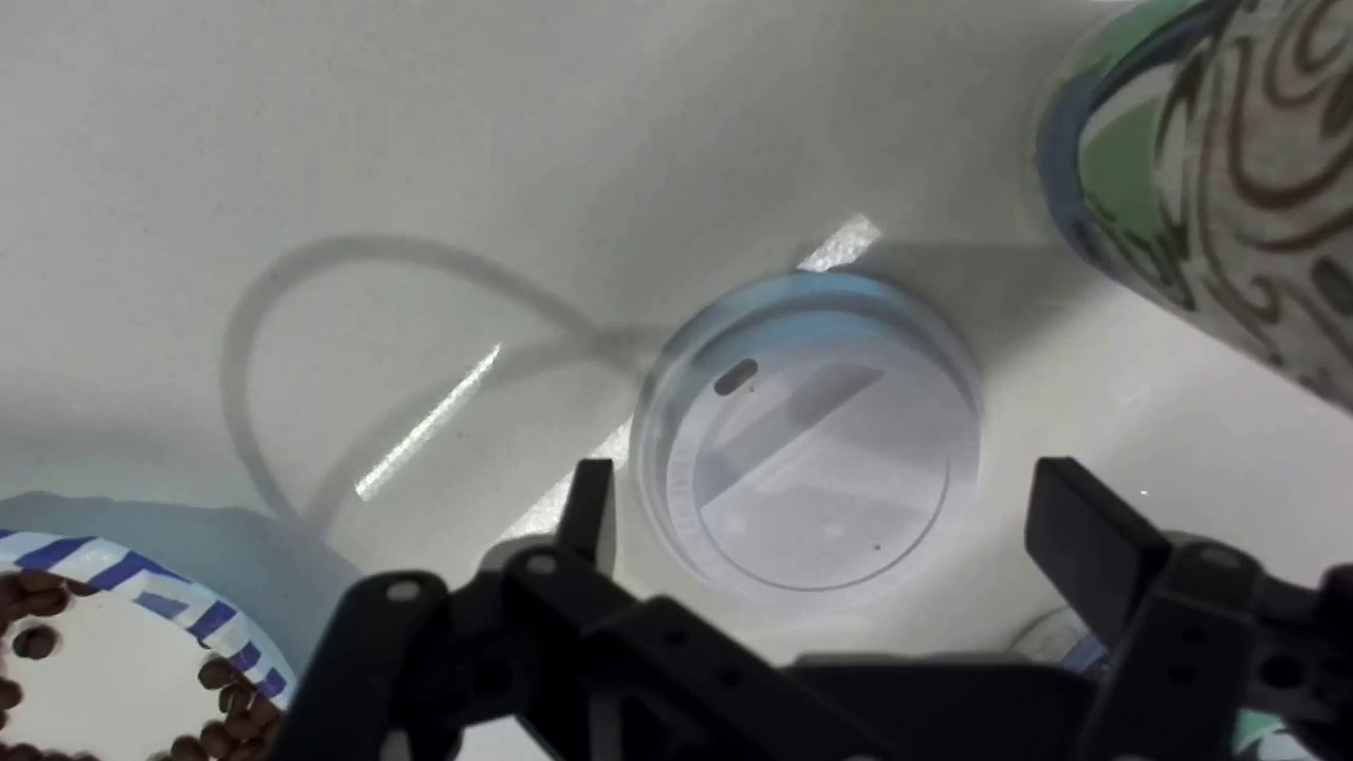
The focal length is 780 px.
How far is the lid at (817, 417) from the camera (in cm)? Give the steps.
Actual size: about 9.2 cm
Endpoints: (686, 565), (921, 301)
Apparent size = sqrt((921 - 686)^2 + (565 - 301)^2) = 353 px
Depth = focal length * actual size / apparent size = 780 * 9.2 / 353 = 20.3 cm
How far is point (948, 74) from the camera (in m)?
0.17
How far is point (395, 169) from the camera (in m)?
0.17
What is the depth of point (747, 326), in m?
0.19
